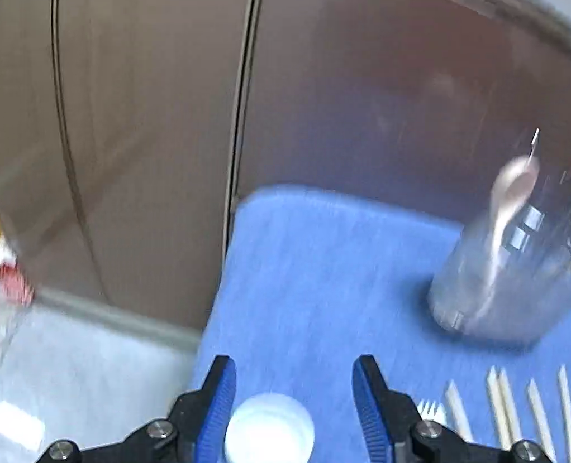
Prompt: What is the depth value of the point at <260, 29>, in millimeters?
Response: Around 299 mm.

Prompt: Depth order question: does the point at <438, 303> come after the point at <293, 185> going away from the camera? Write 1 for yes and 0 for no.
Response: 0

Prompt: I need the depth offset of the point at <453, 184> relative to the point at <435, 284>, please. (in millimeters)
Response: By about 87 mm.

